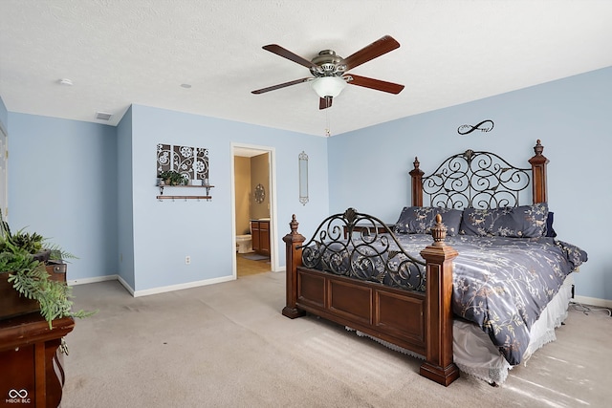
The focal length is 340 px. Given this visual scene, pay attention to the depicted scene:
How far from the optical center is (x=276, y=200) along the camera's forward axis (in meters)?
5.75

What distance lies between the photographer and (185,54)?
9.62 feet

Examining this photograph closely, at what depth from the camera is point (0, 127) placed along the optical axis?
3818 millimetres

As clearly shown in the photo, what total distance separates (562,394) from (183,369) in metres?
2.41

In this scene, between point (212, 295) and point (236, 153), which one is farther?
point (236, 153)

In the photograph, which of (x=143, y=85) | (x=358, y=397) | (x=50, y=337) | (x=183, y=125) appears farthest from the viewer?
(x=183, y=125)

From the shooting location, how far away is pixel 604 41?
2.86m

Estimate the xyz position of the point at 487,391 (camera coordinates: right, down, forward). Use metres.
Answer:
(1.10, 1.13, 2.04)

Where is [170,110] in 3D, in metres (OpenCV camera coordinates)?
(-1.84, -1.27, 4.57)

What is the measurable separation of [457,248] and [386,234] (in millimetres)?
1112

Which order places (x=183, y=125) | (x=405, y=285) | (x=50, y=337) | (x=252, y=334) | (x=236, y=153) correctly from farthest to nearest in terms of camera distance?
(x=236, y=153) > (x=183, y=125) > (x=252, y=334) > (x=405, y=285) > (x=50, y=337)

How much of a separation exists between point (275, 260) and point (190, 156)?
2222 millimetres

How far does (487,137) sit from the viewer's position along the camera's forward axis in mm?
4293

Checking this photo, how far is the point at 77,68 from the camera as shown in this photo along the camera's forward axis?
316 centimetres

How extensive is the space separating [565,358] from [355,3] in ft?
9.52

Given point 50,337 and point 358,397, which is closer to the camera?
point 50,337

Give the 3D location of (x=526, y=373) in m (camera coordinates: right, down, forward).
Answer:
(1.46, 1.12, 2.23)

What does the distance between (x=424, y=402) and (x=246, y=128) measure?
14.6ft

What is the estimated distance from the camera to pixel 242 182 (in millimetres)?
8625

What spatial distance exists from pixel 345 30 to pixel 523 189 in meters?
2.95

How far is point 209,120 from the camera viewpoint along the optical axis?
495cm

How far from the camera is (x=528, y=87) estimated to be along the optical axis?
12.9ft

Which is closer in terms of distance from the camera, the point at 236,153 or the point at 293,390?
the point at 293,390
